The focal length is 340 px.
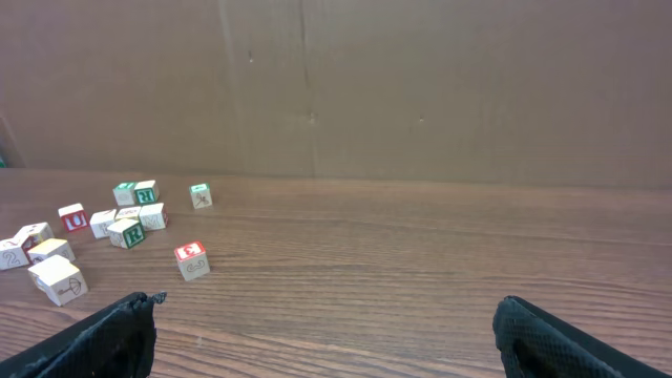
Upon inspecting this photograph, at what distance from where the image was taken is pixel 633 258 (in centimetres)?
39.3

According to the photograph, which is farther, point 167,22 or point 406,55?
point 167,22

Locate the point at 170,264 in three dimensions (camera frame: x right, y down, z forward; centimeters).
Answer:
(-20.7, 9.7, 43.1)

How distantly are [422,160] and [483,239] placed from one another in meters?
0.199

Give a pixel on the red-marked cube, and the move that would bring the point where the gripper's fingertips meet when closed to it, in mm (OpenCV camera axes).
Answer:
(190, 259), offset (-164, 48, 297)

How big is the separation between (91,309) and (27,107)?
0.687 m

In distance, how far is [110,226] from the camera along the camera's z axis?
465 mm

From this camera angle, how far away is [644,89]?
481mm

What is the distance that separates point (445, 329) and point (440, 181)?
336 mm

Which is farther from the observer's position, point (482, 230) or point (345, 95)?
point (345, 95)

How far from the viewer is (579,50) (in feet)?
1.572

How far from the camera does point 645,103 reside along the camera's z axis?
0.488 meters

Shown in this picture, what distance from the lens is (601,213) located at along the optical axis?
19.08 inches

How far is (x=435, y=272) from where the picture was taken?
390 millimetres

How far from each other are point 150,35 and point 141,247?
0.395 m

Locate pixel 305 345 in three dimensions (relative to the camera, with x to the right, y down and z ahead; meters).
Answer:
(-0.025, 0.144, 0.308)

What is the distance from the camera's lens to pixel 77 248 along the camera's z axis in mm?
473

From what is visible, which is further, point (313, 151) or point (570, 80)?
point (313, 151)
